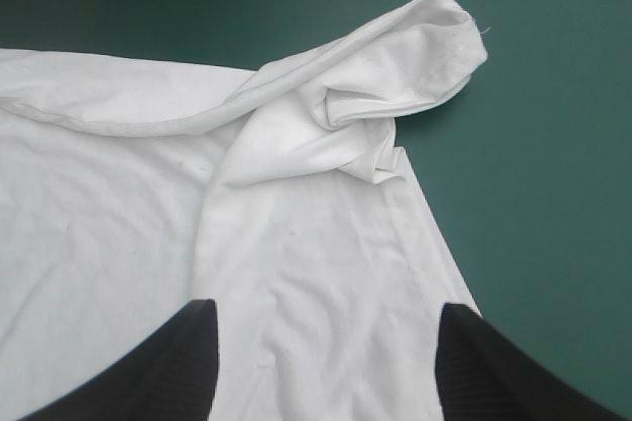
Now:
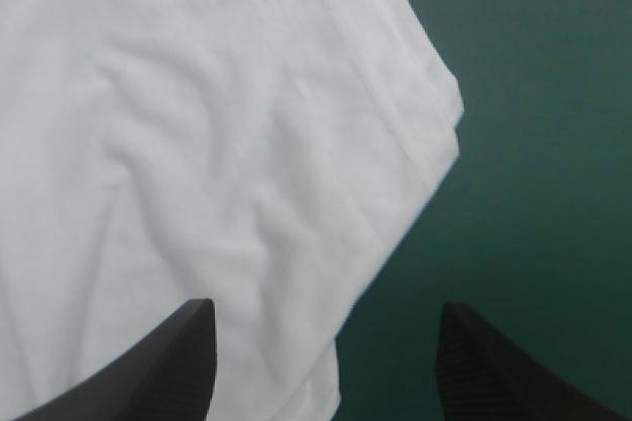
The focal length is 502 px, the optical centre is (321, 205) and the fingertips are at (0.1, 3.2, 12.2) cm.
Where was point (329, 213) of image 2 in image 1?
[404, 410]
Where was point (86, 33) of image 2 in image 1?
[268, 268]
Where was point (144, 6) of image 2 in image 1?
[304, 258]
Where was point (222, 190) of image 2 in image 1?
[333, 380]
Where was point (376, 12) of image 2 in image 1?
[442, 281]
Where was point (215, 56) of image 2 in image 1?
[342, 293]
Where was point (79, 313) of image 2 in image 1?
out of view
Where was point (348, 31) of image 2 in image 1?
[424, 289]
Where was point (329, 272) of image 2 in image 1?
out of view
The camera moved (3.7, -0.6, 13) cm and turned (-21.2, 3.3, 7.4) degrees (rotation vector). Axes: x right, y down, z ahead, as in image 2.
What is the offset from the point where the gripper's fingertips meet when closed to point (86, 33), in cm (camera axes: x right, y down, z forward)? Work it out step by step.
Same point in image 1: (268, 268)
Lens distortion: small
Without the rotation = (268, 268) rotated by (21.2, -3.3, -7.4) degrees = (233, 88)
Disparity in x = 233 − 86 = 147 px
Pixels from centre = 233 − 321 = -88 px
Depth = (focal length × move right − pixels from centre × move ahead) ÷ disparity = (502 × 3.7 − (-88) × 13) ÷ 147 = (1857.4 − (-1144)) ÷ 147 = 3001.4 ÷ 147 = 20.4 cm
Right of the camera = (x − centre x) × depth ÷ focal length = (86 − 321) × 20.4 ÷ 502 = -9.5 cm
Down from the camera = (y − centre y) × depth ÷ focal length = (33 − 205) × 20.4 ÷ 502 = -7.0 cm
From the fingertips = (right, down, depth) − fingertips = (-9.5, -7.0, 20.4) − (0.1, 3.2, 12.2) = (-9.6, -10.2, 8.2) cm
Would closing now pinch that exact spot? no
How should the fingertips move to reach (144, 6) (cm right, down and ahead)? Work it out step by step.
Same point in image 1: (304, 258)
Lens distortion: small
Without the rotation = (304, 258) rotated by (21.2, -3.3, -7.4) degrees = (269, 73)
Disparity in x = 269 − 144 = 125 px
Pixels from centre = 269 − 321 = -52 px
Depth = (focal length × move right − pixels from centre × move ahead) ÷ disparity = (502 × 3.7 − (-52) × 13) ÷ 125 = (1857.4 − (-676)) ÷ 125 = 2533.4 ÷ 125 = 20.3 cm
Right of the camera ≈ -7.1 cm
Down from the camera ≈ -7.9 cm
From the fingertips = (right, down, depth) − fingertips = (-7.1, -7.9, 20.3) − (0.1, 3.2, 12.2) = (-7.2, -11.1, 8.1) cm
Would closing now pinch that exact spot? no
